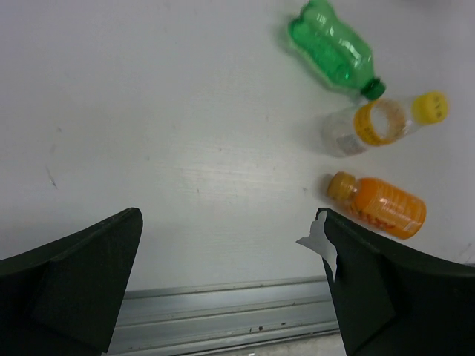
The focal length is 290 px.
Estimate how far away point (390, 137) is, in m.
0.331
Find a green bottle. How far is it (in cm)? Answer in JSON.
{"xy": [327, 42], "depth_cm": 36.4}
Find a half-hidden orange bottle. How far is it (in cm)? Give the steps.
Position in the image: (384, 207)
Edges: (331, 180), (421, 224)
Span in pixels = sqrt((421 - 331)^2 + (224 - 180)^2) = 100 px
Real span ≈ 12.3 cm
Distance from the camera = focal length * real span / span in pixels = 290 * 12.3 / 100 = 35.7 cm
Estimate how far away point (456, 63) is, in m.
0.509
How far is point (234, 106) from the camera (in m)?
0.354
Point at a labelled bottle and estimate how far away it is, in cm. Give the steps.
Position in the image: (352, 130)
Edges: (322, 140), (447, 101)
Span in pixels = sqrt((447 - 322)^2 + (140 - 101)^2) = 131 px
Real span ≈ 14.8 cm
Distance from the camera = focal length * real span / span in pixels = 290 * 14.8 / 131 = 32.8 cm
